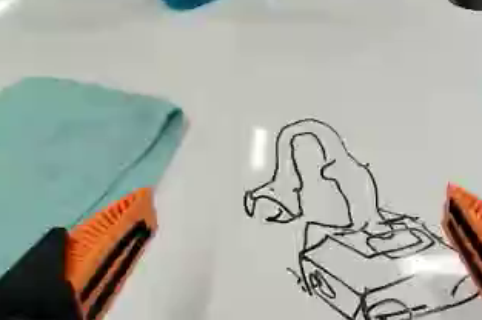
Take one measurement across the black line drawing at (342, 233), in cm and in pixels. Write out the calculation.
Real size ≈ 15.4 cm
Edges: (275, 166), (425, 316)
Size in the image = sqrt((425 - 275)^2 + (316 - 166)^2) = 212 px
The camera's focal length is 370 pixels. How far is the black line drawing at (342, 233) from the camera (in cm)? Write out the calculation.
Depth = focal length * real size / size in the image = 370 * 15.4 / 212 = 26.9 cm
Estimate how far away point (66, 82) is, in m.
0.384
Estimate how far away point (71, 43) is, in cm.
47.6
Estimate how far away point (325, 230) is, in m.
0.270
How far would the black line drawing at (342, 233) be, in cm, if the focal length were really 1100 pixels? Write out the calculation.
Depth = focal length * real size / size in the image = 1100 * 15.4 / 212 = 79.9 cm
